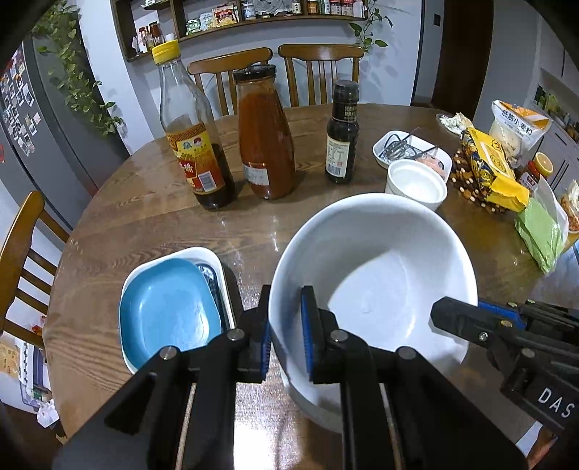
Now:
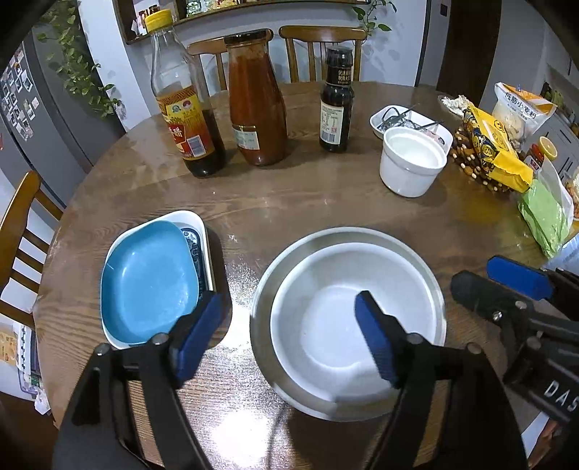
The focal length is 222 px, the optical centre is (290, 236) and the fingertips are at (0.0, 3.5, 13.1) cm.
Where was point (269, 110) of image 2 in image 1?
[278, 146]
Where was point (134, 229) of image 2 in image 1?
[149, 263]
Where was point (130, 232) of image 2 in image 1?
[145, 266]
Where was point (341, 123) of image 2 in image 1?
[347, 157]
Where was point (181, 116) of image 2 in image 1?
[192, 153]
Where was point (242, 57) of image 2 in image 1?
[253, 95]
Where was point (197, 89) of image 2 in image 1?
[206, 124]
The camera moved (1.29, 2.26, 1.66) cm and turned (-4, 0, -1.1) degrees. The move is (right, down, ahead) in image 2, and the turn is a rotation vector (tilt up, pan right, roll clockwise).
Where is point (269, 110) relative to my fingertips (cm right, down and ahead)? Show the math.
In image 1: (278, 146)
Lens distortion: too large to triangulate
Estimated depth ≈ 23.1 cm
Right of the camera ≈ -2.5 cm
Down from the camera ≈ -14.9 cm
From the fingertips = (right, down, depth) − fingertips = (-2.5, -14.9, 23.1) − (0.0, 3.5, 13.1) = (-2.5, -18.4, 10.0) cm
If I closed now, would that point be between the fingertips? no
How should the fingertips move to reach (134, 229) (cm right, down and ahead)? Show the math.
In image 1: (149, 263)
Lens distortion: too large to triangulate
Estimated depth ≈ 21.9 cm
Right of the camera ≈ -18.8 cm
Down from the camera ≈ -0.9 cm
From the fingertips = (right, down, depth) − fingertips = (-18.8, -0.9, 21.9) − (0.0, 3.5, 13.1) = (-18.8, -4.4, 8.8) cm
If I closed now, would that point be between the fingertips? no
